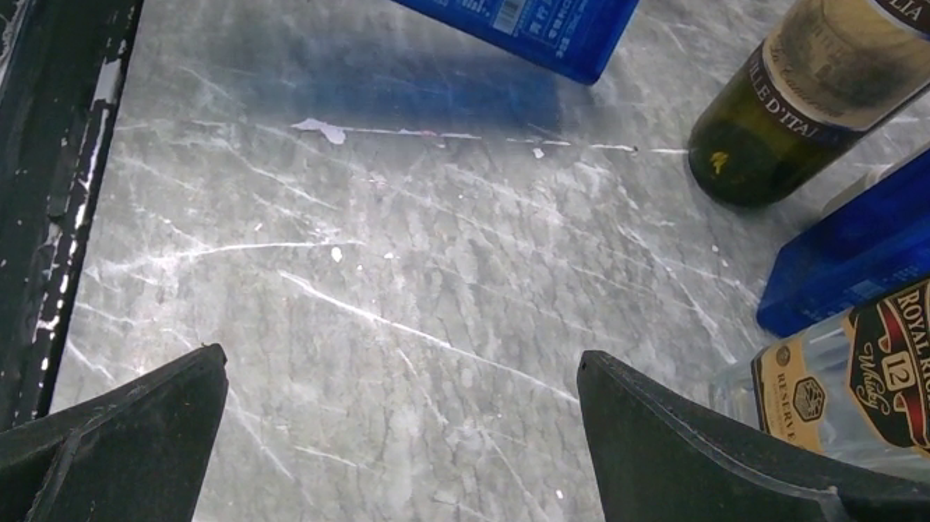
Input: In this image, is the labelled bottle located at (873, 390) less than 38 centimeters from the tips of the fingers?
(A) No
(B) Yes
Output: B
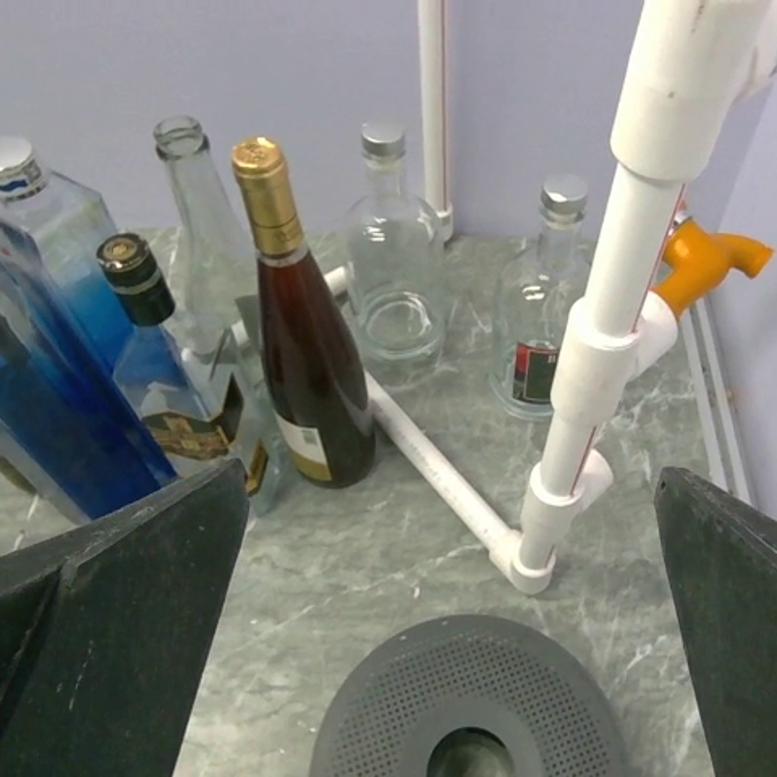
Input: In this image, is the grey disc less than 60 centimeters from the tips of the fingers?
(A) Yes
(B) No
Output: A
